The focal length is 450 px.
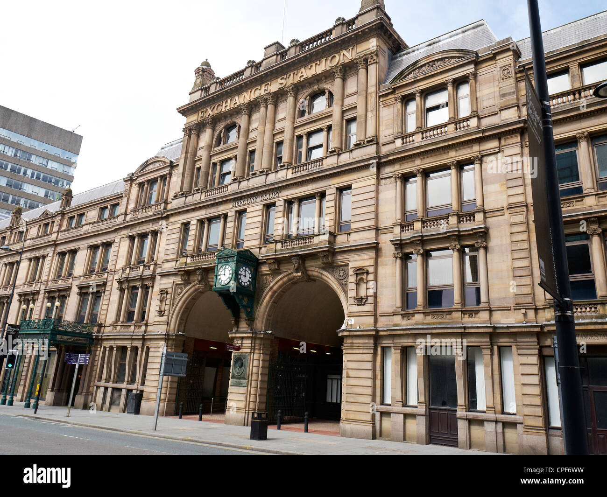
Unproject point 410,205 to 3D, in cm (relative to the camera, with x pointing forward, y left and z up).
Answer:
(2381, -565, 227)

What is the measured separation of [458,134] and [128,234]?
2837 centimetres

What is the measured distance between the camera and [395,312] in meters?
22.1

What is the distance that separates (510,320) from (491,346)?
1338mm

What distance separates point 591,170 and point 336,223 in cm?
1257

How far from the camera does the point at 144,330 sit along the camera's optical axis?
33.4m

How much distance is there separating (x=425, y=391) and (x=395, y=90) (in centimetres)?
1663

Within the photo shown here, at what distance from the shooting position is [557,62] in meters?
21.0

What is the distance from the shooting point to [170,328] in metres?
31.4

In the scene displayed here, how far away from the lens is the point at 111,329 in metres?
36.2

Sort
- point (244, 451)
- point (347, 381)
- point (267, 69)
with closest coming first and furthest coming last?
point (244, 451)
point (347, 381)
point (267, 69)

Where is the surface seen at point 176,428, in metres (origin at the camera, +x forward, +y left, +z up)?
(21.94, 6.21, -8.79)

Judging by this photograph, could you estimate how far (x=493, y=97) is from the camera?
73.6 feet

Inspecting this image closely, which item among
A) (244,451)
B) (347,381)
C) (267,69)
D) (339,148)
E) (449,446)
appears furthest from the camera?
(267,69)

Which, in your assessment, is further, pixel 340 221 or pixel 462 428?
pixel 340 221

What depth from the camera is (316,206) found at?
27.2m

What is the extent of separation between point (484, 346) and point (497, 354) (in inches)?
24.1

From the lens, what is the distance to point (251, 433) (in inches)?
739

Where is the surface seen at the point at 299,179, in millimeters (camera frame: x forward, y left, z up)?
(28078, 248, 4286)

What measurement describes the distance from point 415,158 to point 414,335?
935 cm

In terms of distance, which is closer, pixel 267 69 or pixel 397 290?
pixel 397 290

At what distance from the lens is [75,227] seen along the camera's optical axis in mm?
45344
